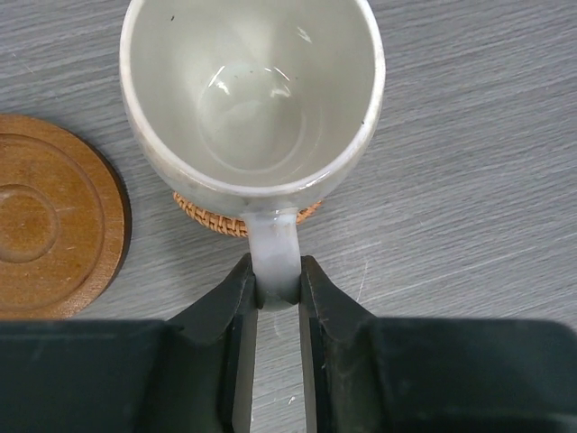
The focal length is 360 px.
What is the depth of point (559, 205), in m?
0.222
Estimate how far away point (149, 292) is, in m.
0.197
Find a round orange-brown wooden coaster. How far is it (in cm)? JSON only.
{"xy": [65, 209], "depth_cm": 18.1}
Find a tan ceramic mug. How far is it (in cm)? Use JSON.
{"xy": [253, 96], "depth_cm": 17.0}
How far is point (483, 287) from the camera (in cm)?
22.0
